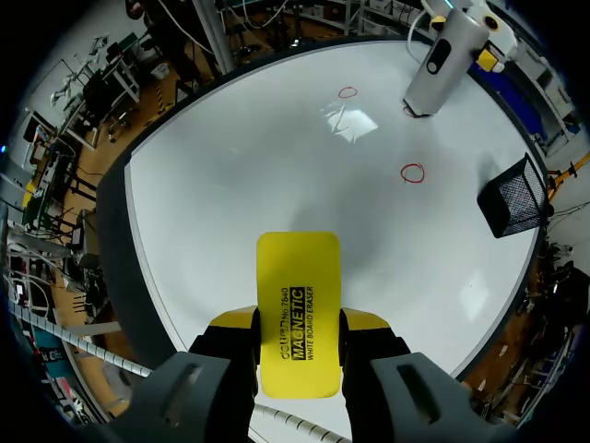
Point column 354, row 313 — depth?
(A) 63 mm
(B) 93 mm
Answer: (B) 93 mm
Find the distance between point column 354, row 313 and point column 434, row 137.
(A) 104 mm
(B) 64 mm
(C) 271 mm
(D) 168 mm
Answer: (C) 271 mm
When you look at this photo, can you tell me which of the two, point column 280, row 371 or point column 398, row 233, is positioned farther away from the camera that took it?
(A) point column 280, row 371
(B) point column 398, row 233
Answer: (B) point column 398, row 233
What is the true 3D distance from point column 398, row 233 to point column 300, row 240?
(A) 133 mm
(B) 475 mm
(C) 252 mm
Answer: (A) 133 mm
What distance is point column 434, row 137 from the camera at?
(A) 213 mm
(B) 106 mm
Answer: (A) 213 mm
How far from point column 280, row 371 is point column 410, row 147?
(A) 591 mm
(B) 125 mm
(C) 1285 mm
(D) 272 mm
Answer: (D) 272 mm
